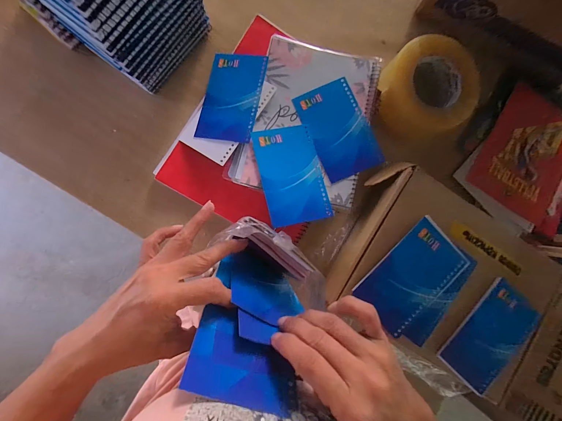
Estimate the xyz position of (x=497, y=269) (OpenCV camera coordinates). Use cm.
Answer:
(27.9, 7.7, 34.2)

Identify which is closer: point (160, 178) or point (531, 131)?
point (160, 178)

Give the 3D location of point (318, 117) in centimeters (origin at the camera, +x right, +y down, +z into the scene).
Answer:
(5.1, -12.7, 36.3)

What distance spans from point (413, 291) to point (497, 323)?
0.406ft

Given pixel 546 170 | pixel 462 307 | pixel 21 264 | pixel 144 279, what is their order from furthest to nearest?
pixel 21 264 → pixel 546 170 → pixel 462 307 → pixel 144 279

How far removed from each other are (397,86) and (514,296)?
1.052 feet

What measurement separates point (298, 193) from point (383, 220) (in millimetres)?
112

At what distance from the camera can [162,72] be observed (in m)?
0.350

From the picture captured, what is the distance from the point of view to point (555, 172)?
43.3 centimetres

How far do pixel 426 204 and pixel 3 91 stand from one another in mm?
589

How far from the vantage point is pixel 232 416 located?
0.171 metres

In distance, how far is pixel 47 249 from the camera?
1.055 m

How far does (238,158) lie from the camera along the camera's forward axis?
13.73 inches

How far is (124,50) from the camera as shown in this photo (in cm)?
27.5

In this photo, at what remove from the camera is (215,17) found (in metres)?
0.382

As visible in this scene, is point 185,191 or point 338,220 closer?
point 185,191

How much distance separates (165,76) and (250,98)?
0.392 feet

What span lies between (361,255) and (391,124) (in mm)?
216

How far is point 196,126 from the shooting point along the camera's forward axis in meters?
0.367

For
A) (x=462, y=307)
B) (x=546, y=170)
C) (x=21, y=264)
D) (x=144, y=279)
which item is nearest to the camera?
(x=144, y=279)

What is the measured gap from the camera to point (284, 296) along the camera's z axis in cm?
28.1

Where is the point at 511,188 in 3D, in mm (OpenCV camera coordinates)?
(369, -36, 426)

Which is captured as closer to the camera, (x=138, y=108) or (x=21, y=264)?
(x=138, y=108)
